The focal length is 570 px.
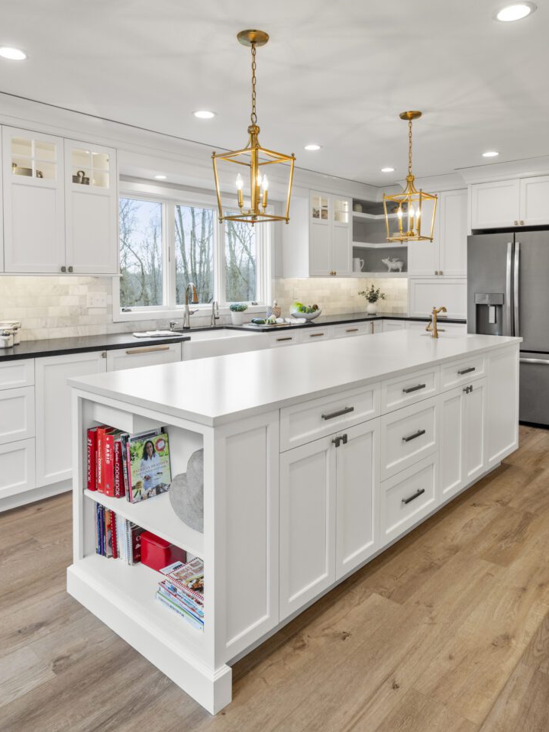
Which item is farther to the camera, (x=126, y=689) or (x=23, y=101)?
(x=23, y=101)

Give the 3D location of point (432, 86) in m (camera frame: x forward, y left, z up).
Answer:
(3.33, -0.92, 1.63)

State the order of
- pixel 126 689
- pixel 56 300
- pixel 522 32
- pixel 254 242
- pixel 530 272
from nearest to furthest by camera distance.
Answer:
pixel 126 689
pixel 522 32
pixel 56 300
pixel 530 272
pixel 254 242

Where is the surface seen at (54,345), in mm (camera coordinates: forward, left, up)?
(3682, 1435, 134)

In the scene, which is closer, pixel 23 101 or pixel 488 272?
pixel 23 101

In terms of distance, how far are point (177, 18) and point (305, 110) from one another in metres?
1.39

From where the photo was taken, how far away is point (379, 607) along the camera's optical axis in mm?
2274

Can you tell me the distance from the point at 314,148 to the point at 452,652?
394cm

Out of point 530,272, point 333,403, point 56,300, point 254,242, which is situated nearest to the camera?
point 333,403

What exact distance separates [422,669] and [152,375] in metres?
1.49

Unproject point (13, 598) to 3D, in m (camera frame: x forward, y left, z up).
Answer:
(2.34, 1.09, -0.97)

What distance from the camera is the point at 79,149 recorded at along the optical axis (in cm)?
391

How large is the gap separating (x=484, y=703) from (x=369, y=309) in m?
5.56

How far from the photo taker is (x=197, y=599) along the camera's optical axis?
1.87m

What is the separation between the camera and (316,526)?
2.11 metres

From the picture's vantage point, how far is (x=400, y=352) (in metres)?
3.19

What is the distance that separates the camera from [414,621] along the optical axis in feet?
7.15

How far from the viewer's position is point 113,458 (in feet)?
7.15

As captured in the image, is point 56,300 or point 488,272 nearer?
point 56,300

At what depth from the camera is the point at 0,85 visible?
3.24 m

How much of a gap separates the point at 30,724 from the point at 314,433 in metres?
1.26

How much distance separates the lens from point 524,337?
16.8 feet

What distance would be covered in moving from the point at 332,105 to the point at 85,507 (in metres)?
2.85
